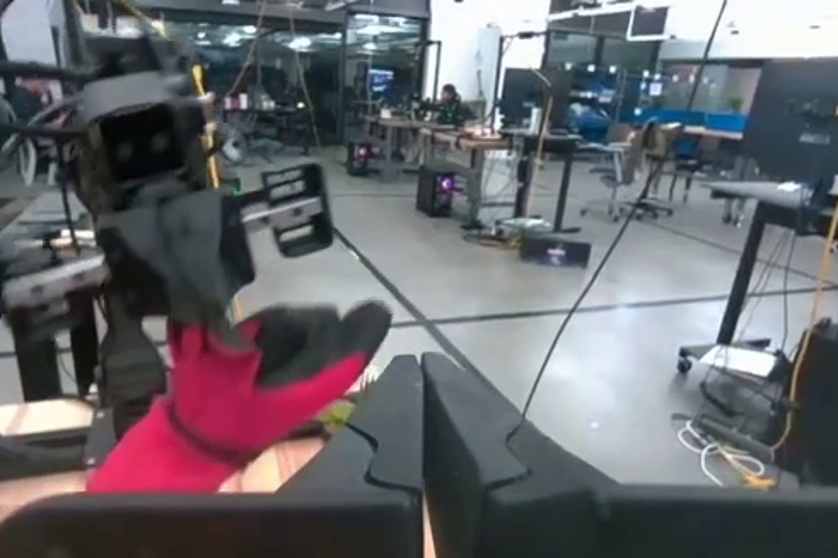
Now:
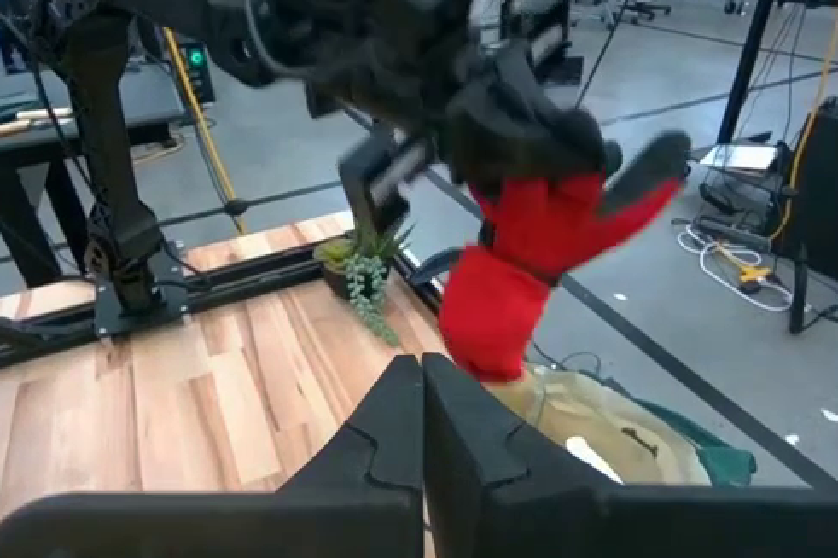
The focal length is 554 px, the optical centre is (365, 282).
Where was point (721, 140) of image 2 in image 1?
[721, 340]
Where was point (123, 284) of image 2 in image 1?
[125, 414]
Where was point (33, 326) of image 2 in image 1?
[21, 445]
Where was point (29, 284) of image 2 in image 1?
[27, 397]
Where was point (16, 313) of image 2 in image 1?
[7, 427]
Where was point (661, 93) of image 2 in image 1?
[663, 286]
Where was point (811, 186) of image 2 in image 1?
[810, 402]
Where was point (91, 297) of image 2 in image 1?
[87, 422]
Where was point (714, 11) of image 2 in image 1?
[712, 218]
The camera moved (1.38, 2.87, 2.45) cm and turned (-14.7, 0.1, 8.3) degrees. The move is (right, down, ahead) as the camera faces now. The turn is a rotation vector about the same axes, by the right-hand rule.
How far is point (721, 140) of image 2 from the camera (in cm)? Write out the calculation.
In image 1: (721, 340)
Lens distortion: small
With the camera's turn undone = (721, 340) rotated by (14.7, -0.1, -8.3) degrees = (720, 144)
Disparity in y = 144 − 140 = 4 px, too small to triangulate
Estimated depth ≈ 280.5 cm
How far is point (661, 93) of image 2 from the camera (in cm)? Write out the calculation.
In image 1: (663, 286)
Lens distortion: small
With the camera's turn undone = (663, 286) rotated by (14.7, -0.1, -8.3) degrees = (661, 96)
Disparity in y = 96 − 93 = 3 px, too small to triangulate
Estimated depth ≈ 394.1 cm
